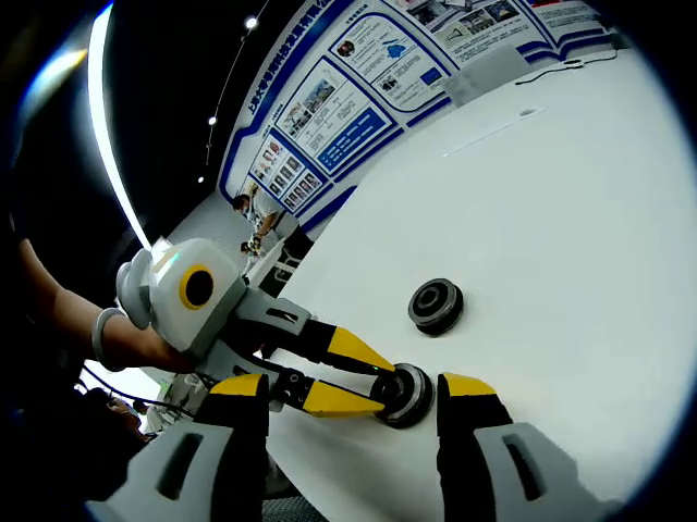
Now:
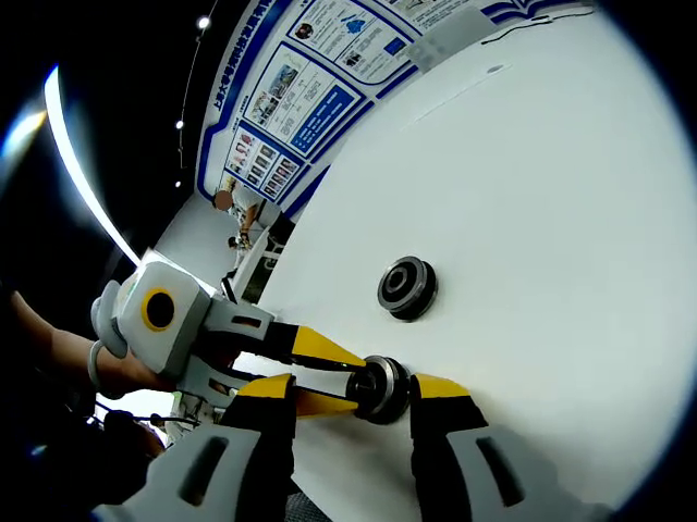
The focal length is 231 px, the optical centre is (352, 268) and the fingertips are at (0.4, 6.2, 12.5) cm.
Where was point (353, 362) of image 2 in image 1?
[384, 367]
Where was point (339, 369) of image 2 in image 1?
[367, 372]
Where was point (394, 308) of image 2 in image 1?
[423, 322]
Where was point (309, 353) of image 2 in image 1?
[345, 353]
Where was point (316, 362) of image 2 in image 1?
[348, 363]
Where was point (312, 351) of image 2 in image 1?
[347, 352]
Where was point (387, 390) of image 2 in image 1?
[413, 396]
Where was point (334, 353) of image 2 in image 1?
[368, 356]
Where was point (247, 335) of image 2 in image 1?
[281, 328]
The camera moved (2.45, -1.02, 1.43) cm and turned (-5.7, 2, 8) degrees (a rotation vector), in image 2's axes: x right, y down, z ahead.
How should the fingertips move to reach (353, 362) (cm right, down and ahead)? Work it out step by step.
In image 1: (384, 367)
Lens distortion: too large to triangulate
Estimated depth ≈ 13.1 cm
Right of the camera ≈ 0.0 cm
Down from the camera ≈ 5.7 cm
From the fingertips = (right, down, depth) − fingertips = (0.0, 5.7, 13.1) − (0.4, 6.2, 12.5) = (-0.4, -0.5, 0.6) cm
Would closing now pinch that exact spot? maybe
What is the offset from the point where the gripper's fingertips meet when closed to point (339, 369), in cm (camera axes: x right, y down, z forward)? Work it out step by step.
In image 1: (367, 372)
Lens distortion: too large to triangulate
Estimated depth ≈ 13.6 cm
Right of the camera ≈ -0.9 cm
Down from the camera ≈ 6.3 cm
From the fingertips = (right, down, depth) − fingertips = (-0.9, 6.3, 13.6) − (0.4, 6.2, 12.5) = (-1.3, 0.1, 1.1) cm
Would closing now pinch that exact spot? maybe
